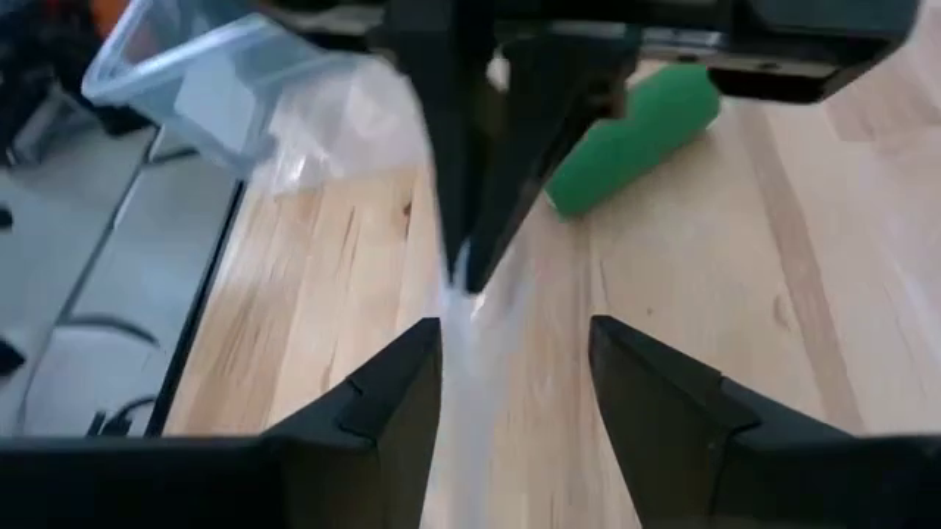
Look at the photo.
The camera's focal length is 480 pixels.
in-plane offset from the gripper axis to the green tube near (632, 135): 8.1 cm right / 2.8 cm up
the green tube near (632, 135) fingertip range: 20.1 cm
